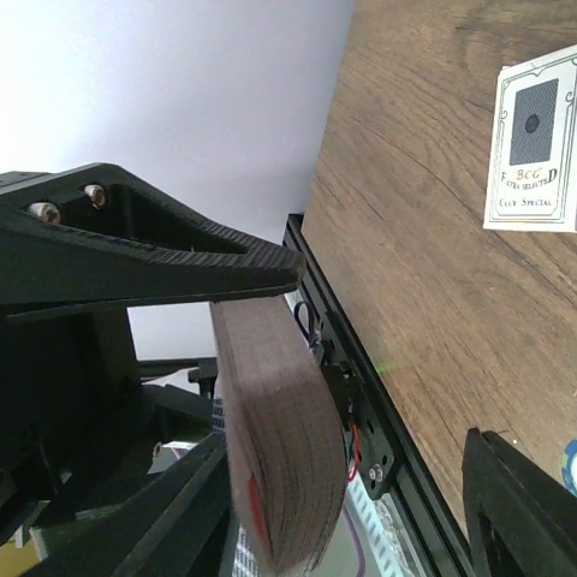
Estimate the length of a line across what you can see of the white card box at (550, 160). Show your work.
Actual span: about 8.8 cm
Endpoints: (543, 229), (562, 50)
Span in pixels = sqrt((562 - 543)^2 + (229 - 50)^2) = 180 px
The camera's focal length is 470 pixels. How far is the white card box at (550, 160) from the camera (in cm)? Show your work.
Distance = focal length * actual span / span in pixels = 470 * 8.8 / 180 = 23.0 cm
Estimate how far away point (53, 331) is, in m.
0.14
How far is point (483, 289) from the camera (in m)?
0.31
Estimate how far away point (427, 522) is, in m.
0.36
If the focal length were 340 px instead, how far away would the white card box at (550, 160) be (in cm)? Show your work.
Distance = focal length * actual span / span in pixels = 340 * 8.8 / 180 = 16.6 cm
